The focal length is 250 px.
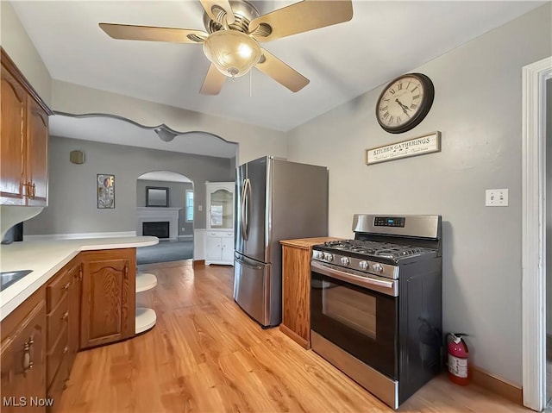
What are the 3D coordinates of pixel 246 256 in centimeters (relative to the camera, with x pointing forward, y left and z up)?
(281, 33, -56)

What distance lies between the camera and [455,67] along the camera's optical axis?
6.06 ft

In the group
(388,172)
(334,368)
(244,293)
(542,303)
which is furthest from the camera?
(244,293)

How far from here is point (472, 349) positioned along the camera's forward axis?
1742 mm

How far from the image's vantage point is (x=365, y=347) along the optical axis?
165cm

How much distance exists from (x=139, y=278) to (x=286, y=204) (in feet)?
5.70

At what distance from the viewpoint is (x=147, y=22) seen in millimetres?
1639

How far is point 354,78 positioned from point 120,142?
4636 millimetres

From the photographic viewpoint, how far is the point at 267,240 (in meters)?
2.49

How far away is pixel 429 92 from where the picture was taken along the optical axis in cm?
196

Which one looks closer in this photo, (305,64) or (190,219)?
(305,64)

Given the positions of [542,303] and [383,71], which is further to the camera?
[383,71]

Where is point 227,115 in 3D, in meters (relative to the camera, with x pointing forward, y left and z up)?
(3.15, 0.61, 1.15)

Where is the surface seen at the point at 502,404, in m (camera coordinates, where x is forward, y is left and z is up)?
(1.52, -1.38, -1.20)

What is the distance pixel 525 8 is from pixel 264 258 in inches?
101

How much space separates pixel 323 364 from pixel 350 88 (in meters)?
2.47

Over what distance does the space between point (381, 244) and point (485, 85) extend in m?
1.32

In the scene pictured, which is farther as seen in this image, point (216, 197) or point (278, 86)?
point (216, 197)

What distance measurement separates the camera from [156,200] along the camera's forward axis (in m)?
9.23

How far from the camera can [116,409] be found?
1463mm

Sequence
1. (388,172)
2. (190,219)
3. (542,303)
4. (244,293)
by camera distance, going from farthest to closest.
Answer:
(190,219) → (244,293) → (388,172) → (542,303)

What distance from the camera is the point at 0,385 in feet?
2.60

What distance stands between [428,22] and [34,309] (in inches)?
105
